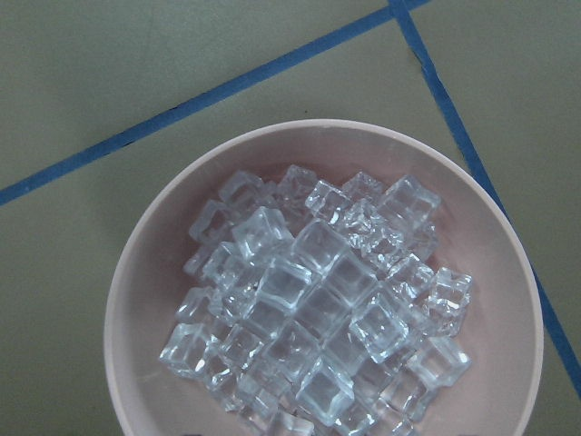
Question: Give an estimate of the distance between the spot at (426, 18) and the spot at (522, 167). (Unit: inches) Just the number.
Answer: 4.9

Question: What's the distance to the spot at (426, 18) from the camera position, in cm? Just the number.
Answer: 29.5

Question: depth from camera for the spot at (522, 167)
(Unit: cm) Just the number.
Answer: 29.1

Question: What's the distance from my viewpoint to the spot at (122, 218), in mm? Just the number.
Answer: 295

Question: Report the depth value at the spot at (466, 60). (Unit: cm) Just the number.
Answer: 29.3

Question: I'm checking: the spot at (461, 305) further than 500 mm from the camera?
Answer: no

